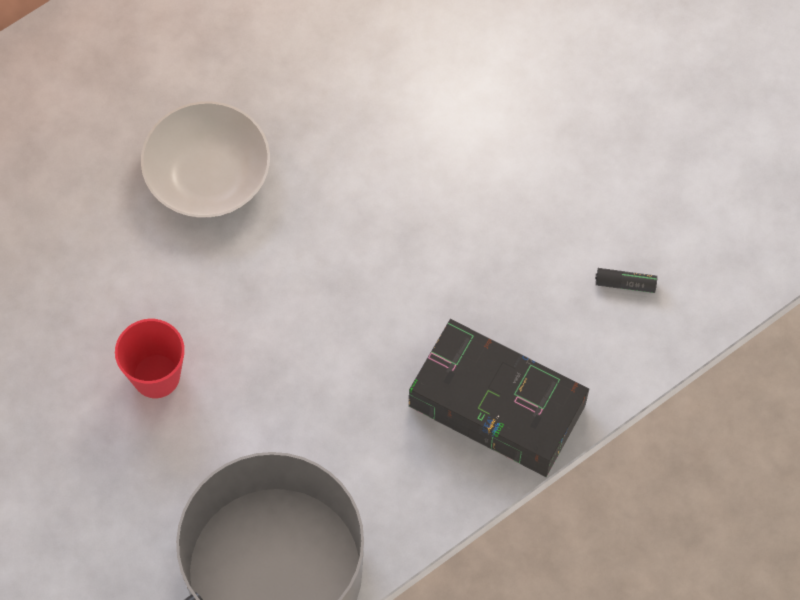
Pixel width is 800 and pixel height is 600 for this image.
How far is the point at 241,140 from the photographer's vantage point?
8.919 ft

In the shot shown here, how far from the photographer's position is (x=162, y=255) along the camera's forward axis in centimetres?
267.6

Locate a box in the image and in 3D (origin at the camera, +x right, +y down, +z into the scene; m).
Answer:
[498,397], at (0.110, 0.109, 2.547)

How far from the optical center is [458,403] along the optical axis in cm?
254.4

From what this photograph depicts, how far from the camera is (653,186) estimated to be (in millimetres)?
2714

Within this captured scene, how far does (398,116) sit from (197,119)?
0.793 feet

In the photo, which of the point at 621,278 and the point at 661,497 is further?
the point at 661,497

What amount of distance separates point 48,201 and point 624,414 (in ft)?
2.378

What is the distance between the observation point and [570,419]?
99.92 inches

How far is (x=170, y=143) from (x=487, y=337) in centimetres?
45.9

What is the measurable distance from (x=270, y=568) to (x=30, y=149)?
1.967 feet

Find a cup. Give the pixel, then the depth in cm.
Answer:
[151, 356], 262.2 cm

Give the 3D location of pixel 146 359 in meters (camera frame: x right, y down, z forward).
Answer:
(-0.292, 0.068, 2.621)

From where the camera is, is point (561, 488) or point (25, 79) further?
point (561, 488)

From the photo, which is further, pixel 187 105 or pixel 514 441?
pixel 187 105

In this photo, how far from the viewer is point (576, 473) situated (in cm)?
354.5

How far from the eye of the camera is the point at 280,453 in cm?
246.1

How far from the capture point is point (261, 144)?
8.847ft

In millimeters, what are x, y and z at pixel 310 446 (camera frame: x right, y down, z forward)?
(-102, 166, 2585)
